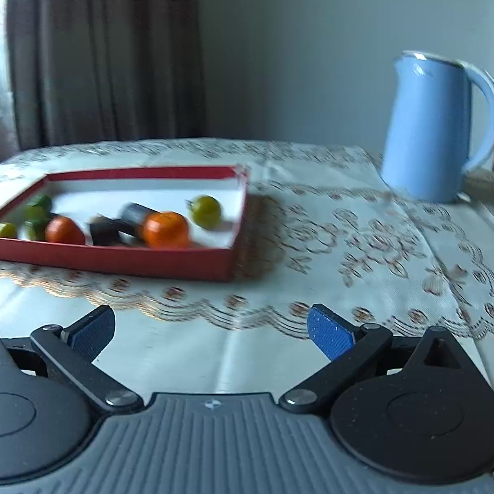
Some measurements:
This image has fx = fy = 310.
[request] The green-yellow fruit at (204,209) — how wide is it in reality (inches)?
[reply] about 1.3 inches
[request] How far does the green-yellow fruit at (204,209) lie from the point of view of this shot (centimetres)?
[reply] about 31.9 centimetres
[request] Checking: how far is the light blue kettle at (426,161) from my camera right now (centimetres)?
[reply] about 36.8 centimetres
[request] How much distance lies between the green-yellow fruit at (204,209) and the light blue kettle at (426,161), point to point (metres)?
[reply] about 0.346 metres
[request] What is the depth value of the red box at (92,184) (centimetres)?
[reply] about 43.1 centimetres
